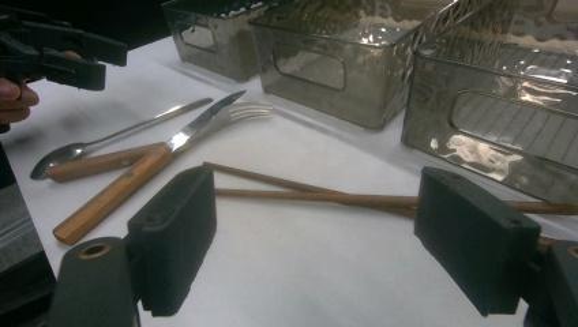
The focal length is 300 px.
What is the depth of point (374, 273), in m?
0.17
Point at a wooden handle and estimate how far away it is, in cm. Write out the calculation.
Position in the image: (81, 168)
Edges: (49, 176), (148, 152)
Apparent size = √((148 − 49)² + (176 − 152)²) = 102 px
Physical size ≈ 8.2 cm
Distance = focal length × physical size / apparent size = 300 × 8.2 / 102 = 24.1 cm
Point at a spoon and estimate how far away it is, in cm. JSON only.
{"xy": [67, 153], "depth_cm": 27.6}
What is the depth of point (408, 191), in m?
0.21
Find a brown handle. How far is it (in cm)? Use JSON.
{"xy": [72, 228], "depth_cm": 19.9}
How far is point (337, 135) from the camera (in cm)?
26.5
